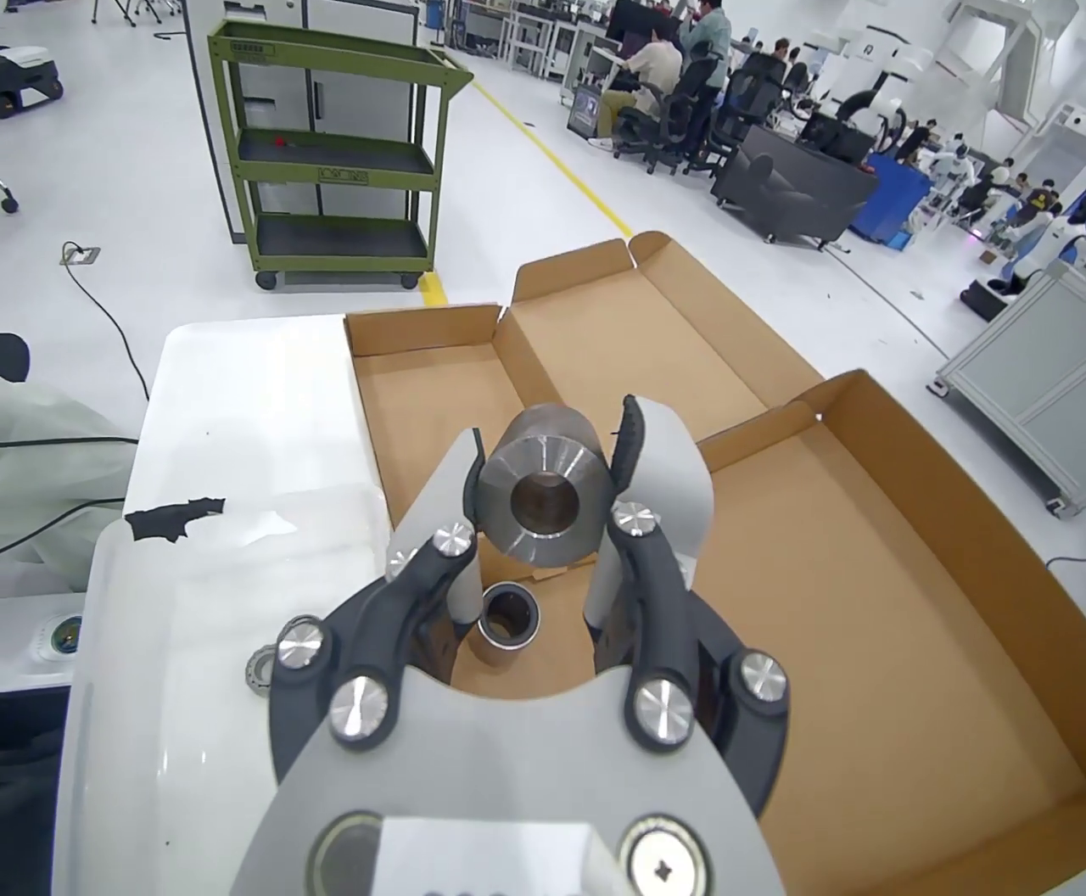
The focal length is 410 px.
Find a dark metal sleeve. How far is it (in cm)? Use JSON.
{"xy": [508, 627], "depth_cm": 32.8}
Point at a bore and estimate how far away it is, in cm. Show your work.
Pixel: (544, 499)
Edge pixels: (510, 503), (579, 503)
Apparent span = 579 - 510 = 69 px
Real span ≈ 1.9 cm
Distance = focal length * real span / apparent span = 410 * 1.9 / 69 = 11.3 cm
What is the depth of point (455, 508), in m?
0.098
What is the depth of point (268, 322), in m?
0.550
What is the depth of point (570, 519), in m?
0.110
